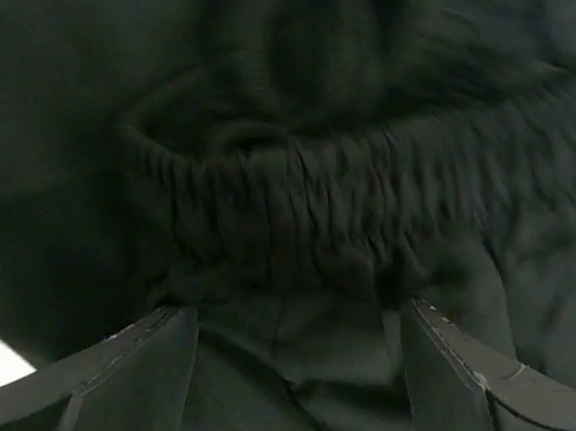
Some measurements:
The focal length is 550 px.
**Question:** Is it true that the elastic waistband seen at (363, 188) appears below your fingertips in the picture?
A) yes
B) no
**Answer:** B)

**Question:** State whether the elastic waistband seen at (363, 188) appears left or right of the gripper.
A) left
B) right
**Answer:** B)

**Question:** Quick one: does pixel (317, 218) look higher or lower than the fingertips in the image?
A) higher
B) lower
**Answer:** A)

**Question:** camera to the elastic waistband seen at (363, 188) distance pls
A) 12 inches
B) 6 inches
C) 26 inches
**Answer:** B)

